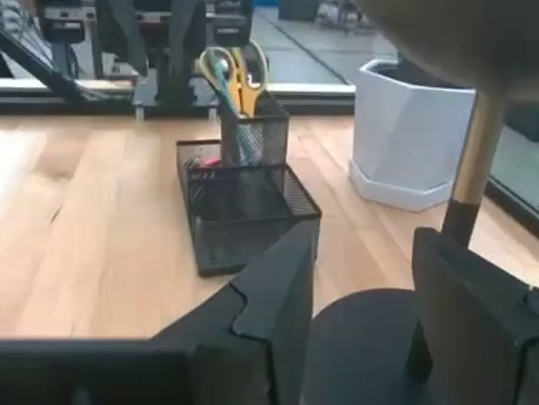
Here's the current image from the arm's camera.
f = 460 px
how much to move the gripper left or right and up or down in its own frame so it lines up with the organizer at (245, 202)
Left 8.8 centimetres, then down 13.3 centimetres
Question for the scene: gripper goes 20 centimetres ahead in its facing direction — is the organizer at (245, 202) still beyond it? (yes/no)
Yes
